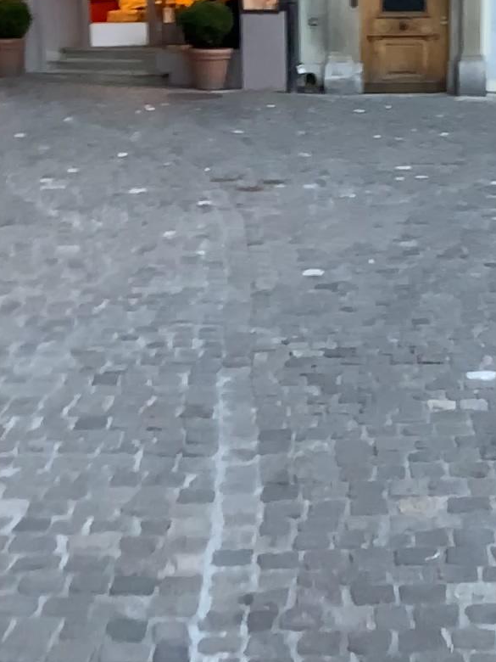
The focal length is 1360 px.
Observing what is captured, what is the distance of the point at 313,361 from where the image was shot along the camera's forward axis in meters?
4.55

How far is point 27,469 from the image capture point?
144 inches

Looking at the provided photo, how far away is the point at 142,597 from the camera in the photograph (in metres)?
2.94

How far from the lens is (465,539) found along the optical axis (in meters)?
3.15

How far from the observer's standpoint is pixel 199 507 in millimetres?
3407

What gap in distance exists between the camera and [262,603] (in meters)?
2.89

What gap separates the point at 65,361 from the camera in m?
4.60
